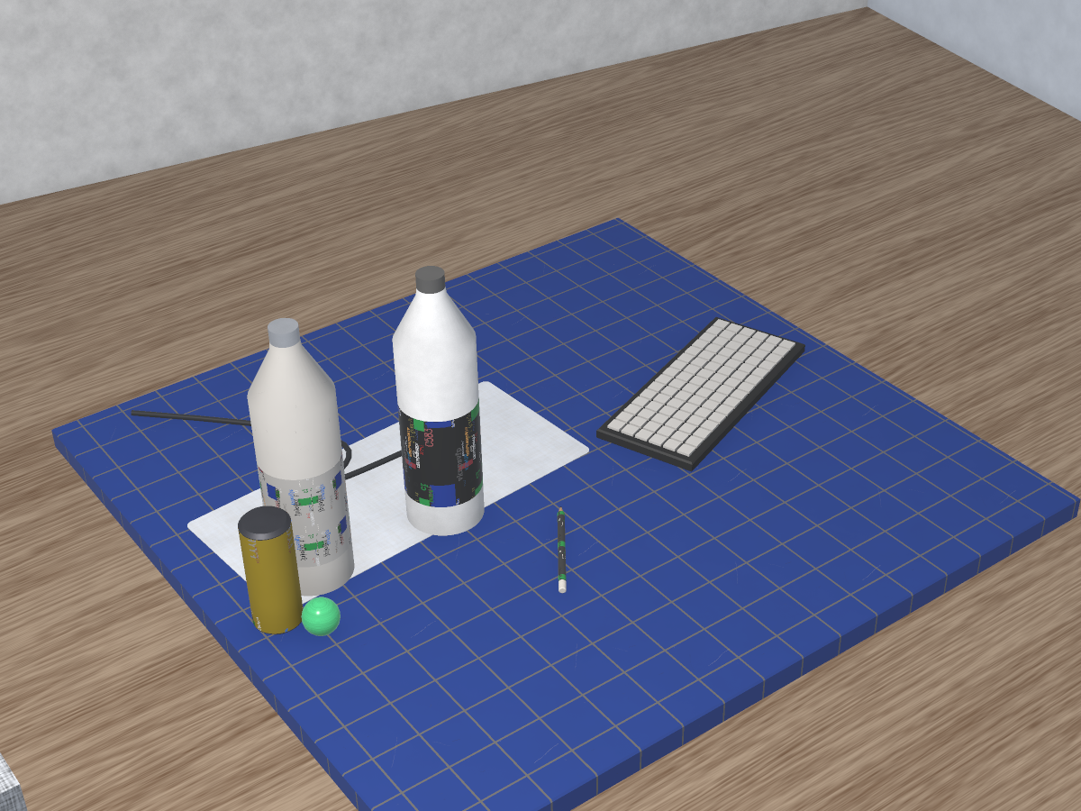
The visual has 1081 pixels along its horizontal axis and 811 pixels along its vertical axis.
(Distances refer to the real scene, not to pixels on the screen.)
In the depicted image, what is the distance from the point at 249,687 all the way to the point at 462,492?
95.6 centimetres

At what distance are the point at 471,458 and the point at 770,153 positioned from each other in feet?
8.26

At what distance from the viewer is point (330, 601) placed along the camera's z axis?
1.70 m

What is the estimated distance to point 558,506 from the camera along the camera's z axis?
1875mm

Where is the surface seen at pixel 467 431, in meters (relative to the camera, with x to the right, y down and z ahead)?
(-0.078, 0.028, 1.771)

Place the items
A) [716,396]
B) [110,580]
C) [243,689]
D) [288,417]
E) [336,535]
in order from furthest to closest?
[110,580] > [243,689] > [716,396] > [336,535] > [288,417]

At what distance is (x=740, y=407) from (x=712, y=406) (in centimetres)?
3.5

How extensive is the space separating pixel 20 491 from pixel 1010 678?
177.7 cm

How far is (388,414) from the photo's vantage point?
2.03 meters

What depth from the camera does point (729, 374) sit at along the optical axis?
81.08 inches

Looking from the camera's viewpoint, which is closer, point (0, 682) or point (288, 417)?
point (288, 417)

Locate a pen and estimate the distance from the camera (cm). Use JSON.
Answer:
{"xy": [561, 551], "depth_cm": 179.7}

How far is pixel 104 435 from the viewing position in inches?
78.96

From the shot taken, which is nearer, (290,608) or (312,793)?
(290,608)

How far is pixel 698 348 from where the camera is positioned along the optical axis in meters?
2.11

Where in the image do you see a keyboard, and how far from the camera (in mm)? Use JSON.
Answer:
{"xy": [701, 393], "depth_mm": 2026}

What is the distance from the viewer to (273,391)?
1.62 metres

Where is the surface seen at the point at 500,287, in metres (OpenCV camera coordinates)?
(-0.055, -0.162, 2.276)

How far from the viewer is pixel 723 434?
1.97 m
